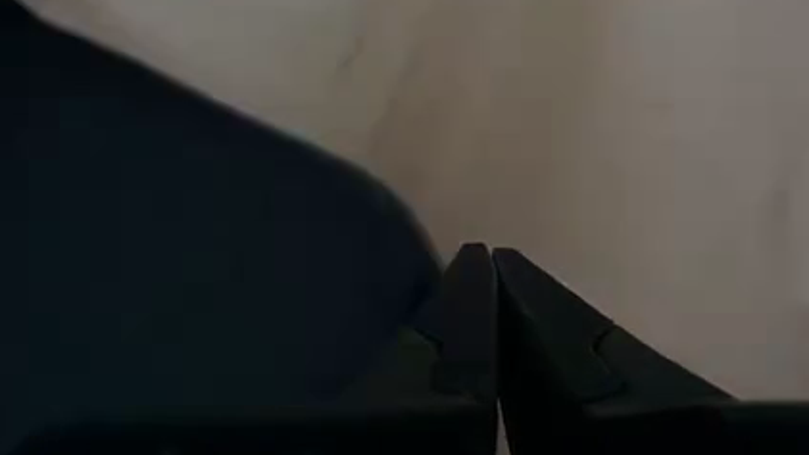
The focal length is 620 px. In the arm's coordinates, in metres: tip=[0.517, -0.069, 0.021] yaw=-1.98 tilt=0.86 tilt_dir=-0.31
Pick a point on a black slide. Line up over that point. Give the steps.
Black slide: at (66, 206)
Where the gripper would land: (493, 311)
Error right in the picture ≈ -0.102 m
Error up in the picture ≈ 0.029 m
Picture right, in the arm's axes = (cos(yaw), sin(yaw)) = (cos(-1.98), sin(-1.98)) = (-0.398, -0.917)
Picture up, in the arm's axes = (-sin(yaw), cos(yaw)) = (0.917, -0.398)
Move = error right × picture right + error up × picture up = -0.102 × (-0.398, -0.917) + 0.029 × (0.917, -0.398) = (0.067, 0.082) m
Target = tip + move = (0.517, -0.069) + (0.067, 0.082) = (0.584, 0.013) m
Distance to move = √(0.067² + 0.082²) = 0.106 m
Lined up already (within 0.02 m)? 0.106 ≥ 0.02, so no
